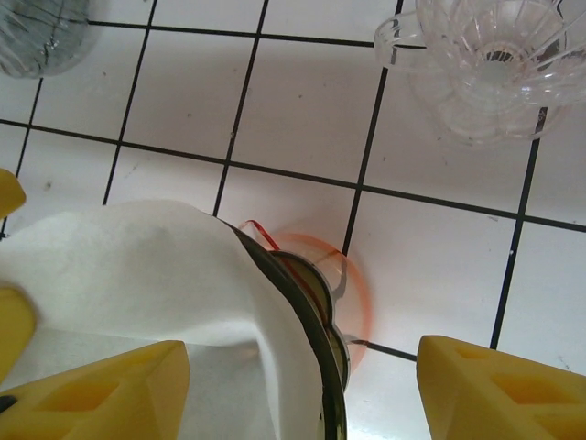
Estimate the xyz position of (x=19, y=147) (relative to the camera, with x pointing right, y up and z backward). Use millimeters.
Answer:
(-247, 69, -324)

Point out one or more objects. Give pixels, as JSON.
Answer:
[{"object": "filter", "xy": [138, 266]}]

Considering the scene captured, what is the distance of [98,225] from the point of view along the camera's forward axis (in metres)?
0.089

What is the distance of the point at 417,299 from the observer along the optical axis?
23.0 centimetres

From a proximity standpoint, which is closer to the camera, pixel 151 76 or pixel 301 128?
pixel 301 128

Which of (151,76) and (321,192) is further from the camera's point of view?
(151,76)

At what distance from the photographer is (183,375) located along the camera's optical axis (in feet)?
0.298

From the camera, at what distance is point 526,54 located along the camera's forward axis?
0.737ft

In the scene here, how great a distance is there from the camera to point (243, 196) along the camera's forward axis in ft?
0.871

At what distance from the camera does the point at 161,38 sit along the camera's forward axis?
0.296 m

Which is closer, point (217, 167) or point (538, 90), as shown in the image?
point (538, 90)

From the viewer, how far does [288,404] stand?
3.10 inches

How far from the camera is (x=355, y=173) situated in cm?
24.7

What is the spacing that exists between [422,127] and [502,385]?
0.657 feet

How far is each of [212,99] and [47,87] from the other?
0.167 metres

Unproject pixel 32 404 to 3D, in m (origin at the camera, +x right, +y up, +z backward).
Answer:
(-0.045, -0.031, -0.062)

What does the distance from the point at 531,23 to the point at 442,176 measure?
0.359 feet

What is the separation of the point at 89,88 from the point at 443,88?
0.286 meters
